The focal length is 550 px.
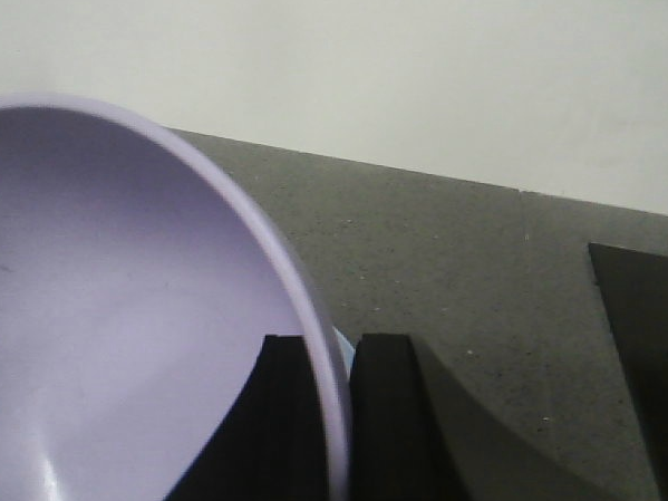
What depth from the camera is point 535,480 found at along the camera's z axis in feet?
0.22

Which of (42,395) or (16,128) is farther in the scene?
(42,395)

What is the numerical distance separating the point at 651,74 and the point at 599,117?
2.49 inches

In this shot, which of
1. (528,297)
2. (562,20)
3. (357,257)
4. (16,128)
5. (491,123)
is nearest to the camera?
(16,128)

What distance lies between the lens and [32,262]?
0.16m

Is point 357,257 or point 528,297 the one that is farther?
point 357,257

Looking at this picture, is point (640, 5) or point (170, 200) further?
point (640, 5)

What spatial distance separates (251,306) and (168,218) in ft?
0.10

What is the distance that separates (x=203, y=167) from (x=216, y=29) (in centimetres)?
60.6

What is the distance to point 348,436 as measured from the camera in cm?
8.8

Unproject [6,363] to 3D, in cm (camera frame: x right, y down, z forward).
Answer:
(-9.4, 3.2, 16.3)

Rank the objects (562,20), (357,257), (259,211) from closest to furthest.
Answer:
(259,211) < (357,257) < (562,20)

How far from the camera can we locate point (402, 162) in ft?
2.23

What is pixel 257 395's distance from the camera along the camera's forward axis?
0.09m

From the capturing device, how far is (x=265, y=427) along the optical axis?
3.24 inches

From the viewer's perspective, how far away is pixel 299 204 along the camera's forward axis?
0.60 m

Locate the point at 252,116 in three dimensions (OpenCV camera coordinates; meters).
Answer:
(-0.103, -0.169, 0.693)

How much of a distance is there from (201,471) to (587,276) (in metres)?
0.52

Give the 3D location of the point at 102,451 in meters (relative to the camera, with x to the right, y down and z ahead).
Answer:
(-0.066, 0.057, 0.161)

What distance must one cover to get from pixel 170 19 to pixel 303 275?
2.126 ft

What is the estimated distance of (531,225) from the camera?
0.59 meters

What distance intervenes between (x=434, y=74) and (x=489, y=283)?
0.835 ft

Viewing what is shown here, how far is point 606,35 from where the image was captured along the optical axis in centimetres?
55.5
